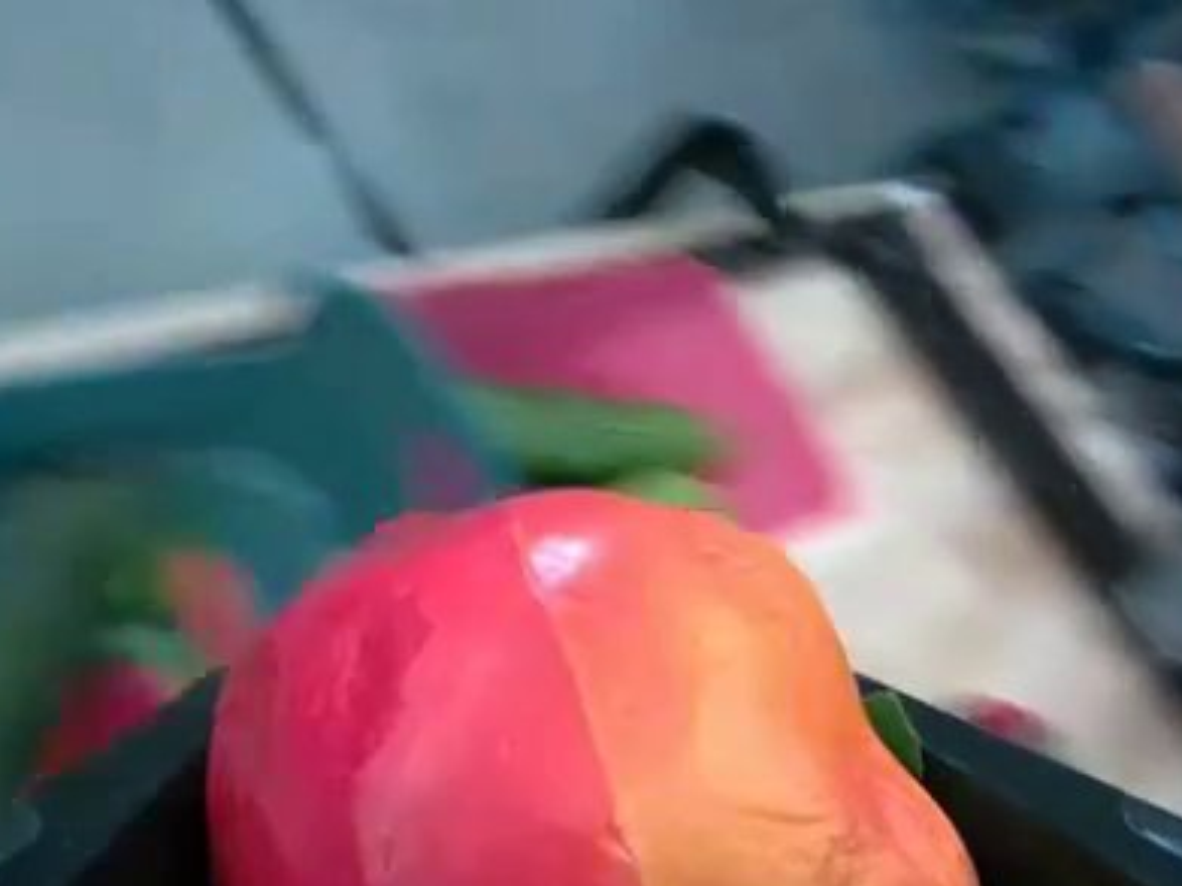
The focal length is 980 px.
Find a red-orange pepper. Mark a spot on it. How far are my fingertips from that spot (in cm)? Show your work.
Where the fingertips would meet: at (548, 727), depth ≈ 11.0 cm
Red-orange pepper: at (600, 799), depth ≈ 6.5 cm
Ahead = object depth − fingertip depth = 6.5 − 11.0 = -4.5 cm
Right of the fingertips ≈ -0.1 cm
Down from the fingertips ≈ -0.3 cm
Distance = √(ahead² + right² + down²) = √((-4.5)² + (-0.1)² + (-0.3)²) = 4.5 cm
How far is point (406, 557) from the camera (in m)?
0.083
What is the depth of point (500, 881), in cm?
6.4
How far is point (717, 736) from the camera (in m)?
0.069
